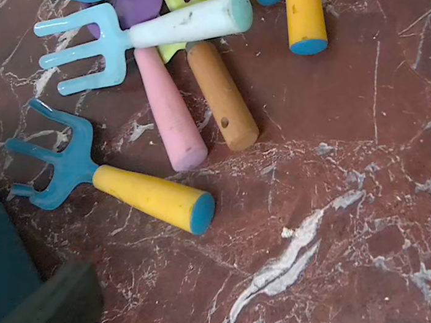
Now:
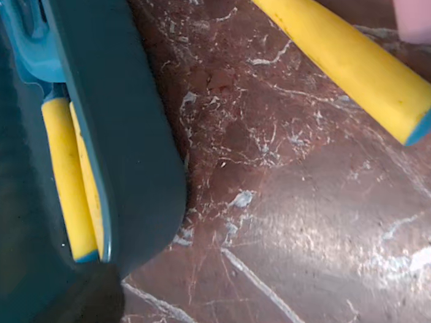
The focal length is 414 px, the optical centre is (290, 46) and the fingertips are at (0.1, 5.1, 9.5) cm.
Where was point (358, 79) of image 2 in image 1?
[159, 204]
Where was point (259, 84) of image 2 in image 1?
[118, 247]
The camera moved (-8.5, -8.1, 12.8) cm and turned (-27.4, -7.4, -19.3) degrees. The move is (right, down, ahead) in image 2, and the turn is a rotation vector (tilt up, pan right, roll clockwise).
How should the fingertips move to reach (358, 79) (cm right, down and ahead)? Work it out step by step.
Same point in image 1: (159, 204)
Lens distortion: small
Corrected for the turn = (159, 204) rotated by (27.4, 7.4, 19.3) degrees = (211, -39)
Parallax in x = 211 - 358 = -147 px
Pixels from centre = 211 - 290 = -79 px
Depth = (focal length · move right - pixels from centre · move ahead) / parallax = (414 · (-8.5) - (-79) · 12.8) / (-147) = (-3519 - (-1011.2)) / (-147) = -2507.8 / (-147) = 17.1 cm
Right of the camera = (x - centre x) · depth / focal length = (358 - 290) · 17.1 / 414 = 2.8 cm
Down from the camera = (y - centre y) · depth / focal length = (79 - 46) · 17.1 / 414 = 1.4 cm
From the fingertips = (right, down, depth) - fingertips = (2.8, 1.4, 17.1) - (0.1, 5.1, 9.5) = (2.7, -3.7, 7.6) cm
Would closing now pinch that exact spot? no
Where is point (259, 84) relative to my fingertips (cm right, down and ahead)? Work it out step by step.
Same point in image 1: (118, 247)
Lens distortion: small, but non-square pixels can throw off triangulation
Depth ≈ 22.6 cm
Right of the camera ≈ -1.7 cm
Down from the camera ≈ 1.9 cm
From the fingertips = (right, down, depth) - fingertips = (-1.7, 1.9, 22.6) - (0.1, 5.1, 9.5) = (-1.8, -3.2, 13.1) cm
Would closing now pinch that exact spot? no
